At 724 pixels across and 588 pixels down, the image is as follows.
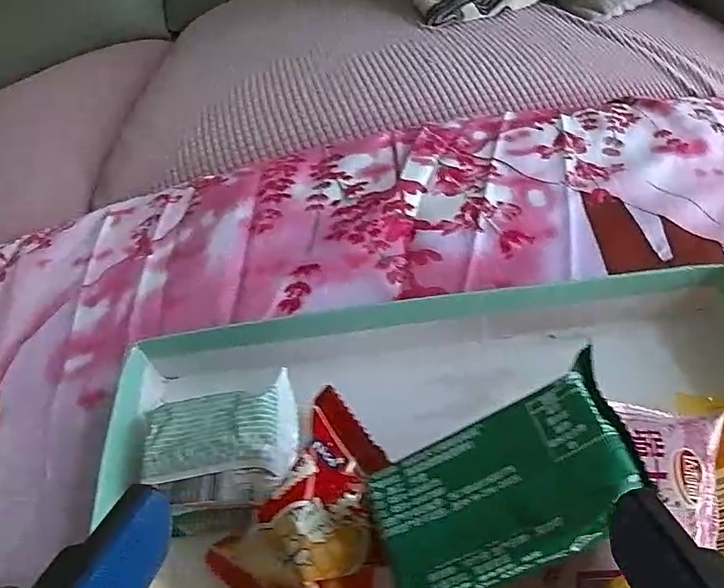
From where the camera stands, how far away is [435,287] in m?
0.27

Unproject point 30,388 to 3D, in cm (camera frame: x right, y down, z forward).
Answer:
(-19.6, 5.2, 26.6)

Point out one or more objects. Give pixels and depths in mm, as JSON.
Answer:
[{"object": "green packet", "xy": [498, 503], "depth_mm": 125}, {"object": "green box", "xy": [549, 290], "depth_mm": 223}]

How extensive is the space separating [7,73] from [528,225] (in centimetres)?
95.3

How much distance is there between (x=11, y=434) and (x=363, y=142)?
299 mm

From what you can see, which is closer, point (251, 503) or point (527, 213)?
point (251, 503)

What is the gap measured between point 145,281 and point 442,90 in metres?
0.27

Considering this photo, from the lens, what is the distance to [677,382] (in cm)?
20.5

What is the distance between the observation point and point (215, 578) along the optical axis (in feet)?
0.60

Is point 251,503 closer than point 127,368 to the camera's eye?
Yes

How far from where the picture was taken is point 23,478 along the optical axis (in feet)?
0.75

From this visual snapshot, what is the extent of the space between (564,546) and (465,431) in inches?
1.63

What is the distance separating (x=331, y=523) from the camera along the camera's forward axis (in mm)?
150

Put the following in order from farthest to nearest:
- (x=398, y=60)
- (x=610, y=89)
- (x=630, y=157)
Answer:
(x=398, y=60) > (x=610, y=89) > (x=630, y=157)

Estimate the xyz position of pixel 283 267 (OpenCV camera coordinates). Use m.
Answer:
(-0.044, -0.015, 0.291)

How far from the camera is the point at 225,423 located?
0.20 m

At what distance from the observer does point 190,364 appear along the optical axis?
246 mm

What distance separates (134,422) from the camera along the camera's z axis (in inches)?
8.71
